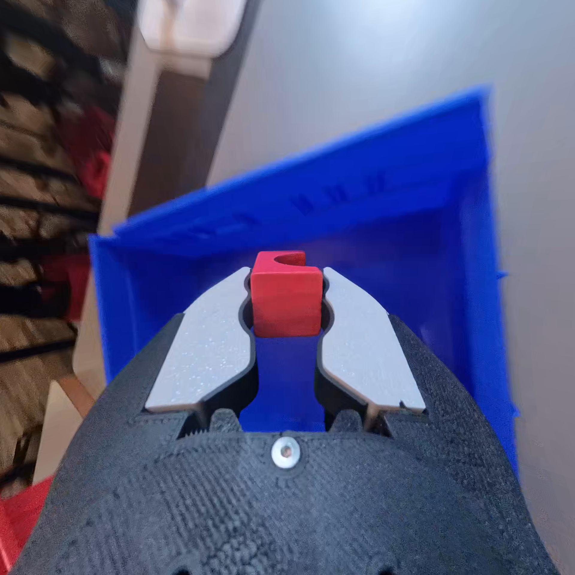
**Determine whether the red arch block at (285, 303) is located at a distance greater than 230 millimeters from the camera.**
No

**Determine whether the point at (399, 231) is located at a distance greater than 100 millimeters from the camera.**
Yes

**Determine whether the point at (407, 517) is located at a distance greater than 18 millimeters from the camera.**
Yes

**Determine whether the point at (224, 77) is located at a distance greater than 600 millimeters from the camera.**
No

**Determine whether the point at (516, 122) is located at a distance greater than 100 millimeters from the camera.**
Yes

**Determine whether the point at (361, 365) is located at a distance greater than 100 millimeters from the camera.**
No

